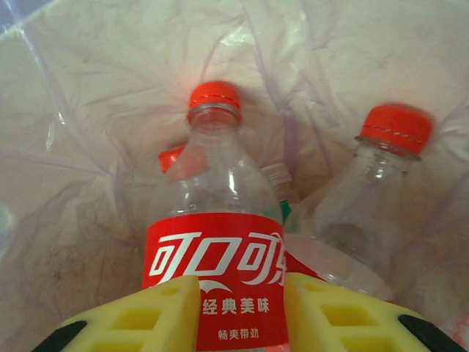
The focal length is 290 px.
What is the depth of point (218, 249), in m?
0.10
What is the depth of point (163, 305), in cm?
7.1
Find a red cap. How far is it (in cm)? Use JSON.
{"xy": [401, 126], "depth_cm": 13.3}
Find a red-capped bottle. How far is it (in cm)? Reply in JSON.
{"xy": [215, 216], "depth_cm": 10.2}
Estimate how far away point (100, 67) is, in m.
0.12
